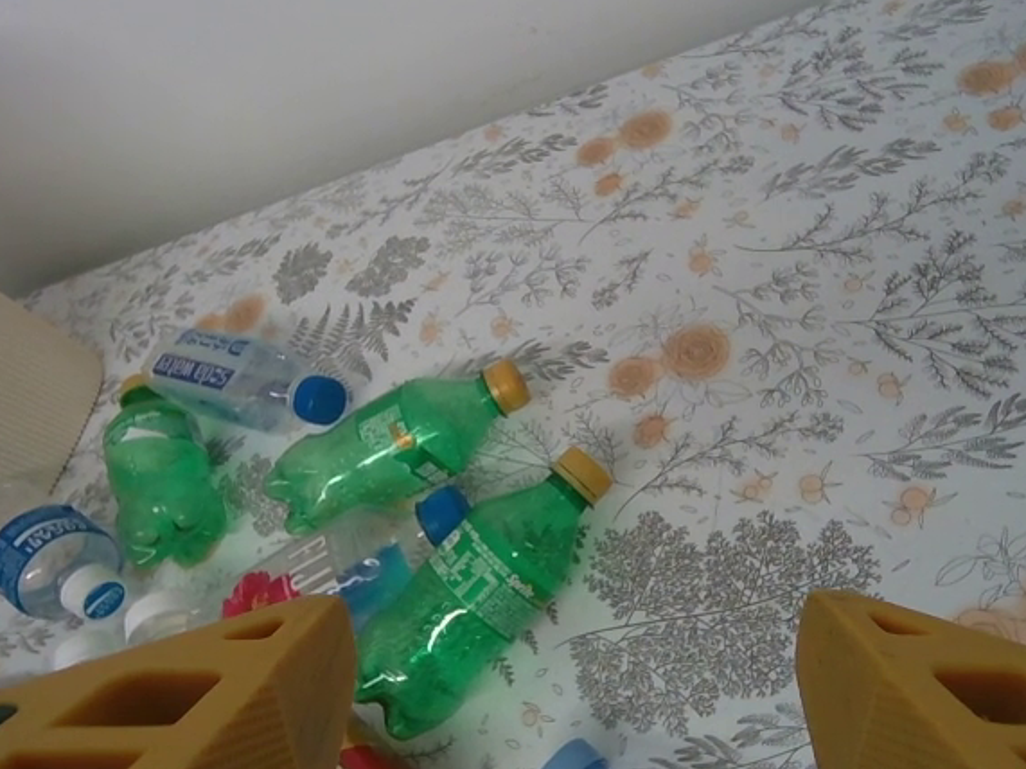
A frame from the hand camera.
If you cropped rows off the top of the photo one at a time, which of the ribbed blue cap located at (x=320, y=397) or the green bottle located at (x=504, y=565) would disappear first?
the ribbed blue cap
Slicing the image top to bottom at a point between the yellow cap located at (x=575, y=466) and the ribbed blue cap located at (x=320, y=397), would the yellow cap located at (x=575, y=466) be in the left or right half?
right
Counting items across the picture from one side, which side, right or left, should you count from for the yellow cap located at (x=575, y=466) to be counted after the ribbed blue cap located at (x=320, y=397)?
left
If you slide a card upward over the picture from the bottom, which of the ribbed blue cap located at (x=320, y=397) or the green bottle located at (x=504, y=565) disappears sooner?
the green bottle
